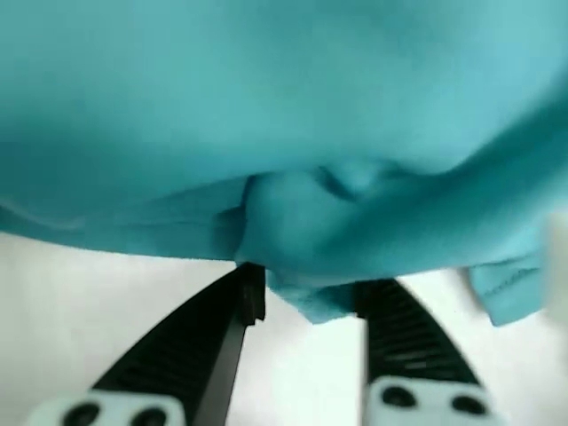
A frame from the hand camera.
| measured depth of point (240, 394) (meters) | 0.168 |
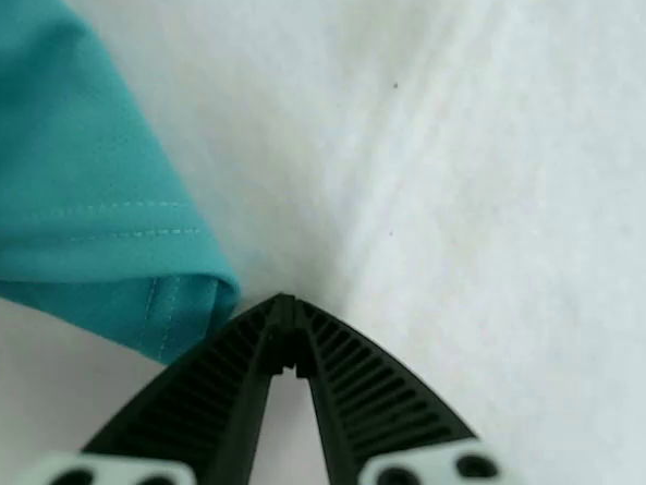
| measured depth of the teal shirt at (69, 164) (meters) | 0.110 |
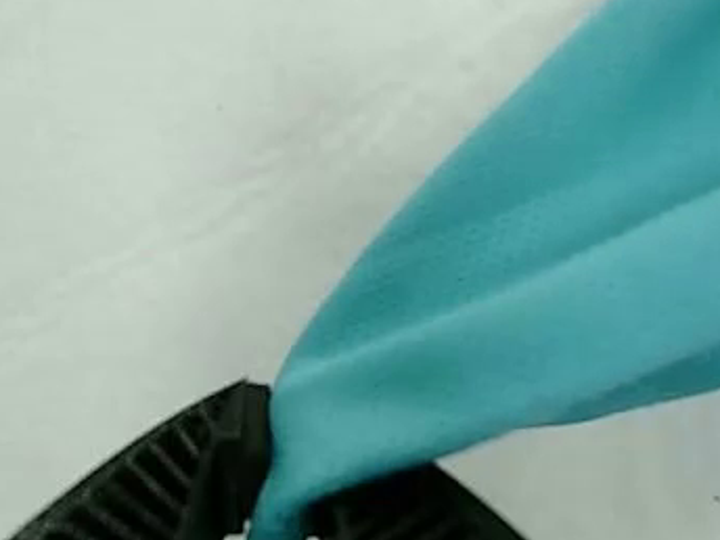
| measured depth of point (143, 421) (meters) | 0.259 |
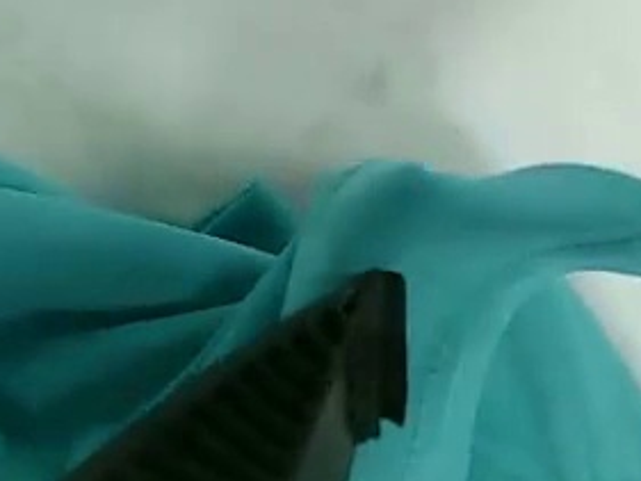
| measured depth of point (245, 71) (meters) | 0.200 |
